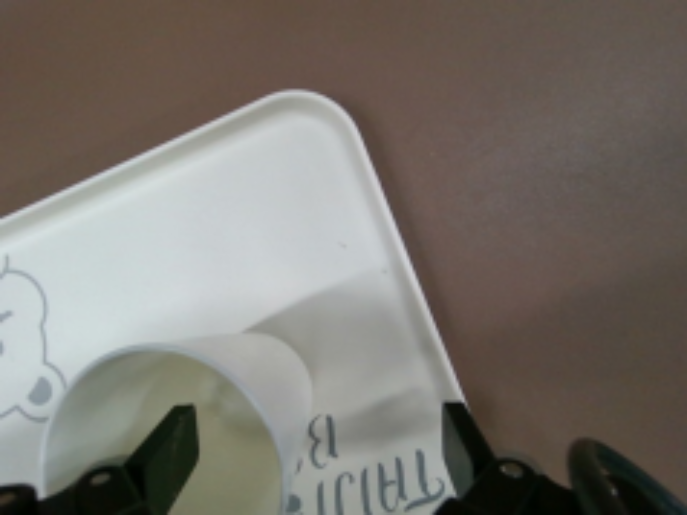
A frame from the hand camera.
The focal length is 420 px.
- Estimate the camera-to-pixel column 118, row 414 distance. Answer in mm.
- Approx. 149 millimeters
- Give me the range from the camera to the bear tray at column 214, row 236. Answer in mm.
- Approx. 202 millimeters
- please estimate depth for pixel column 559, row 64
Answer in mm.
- Approx. 184 millimeters
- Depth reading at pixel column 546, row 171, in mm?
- Approx. 185 millimeters
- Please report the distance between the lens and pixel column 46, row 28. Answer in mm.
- Approx. 216 millimeters
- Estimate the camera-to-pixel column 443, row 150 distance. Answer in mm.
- Approx. 190 millimeters
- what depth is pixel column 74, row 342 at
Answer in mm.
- Approx. 211 millimeters
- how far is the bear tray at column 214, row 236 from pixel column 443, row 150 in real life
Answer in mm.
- Approx. 116 millimeters
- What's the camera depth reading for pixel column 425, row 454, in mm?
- Approx. 188 millimeters
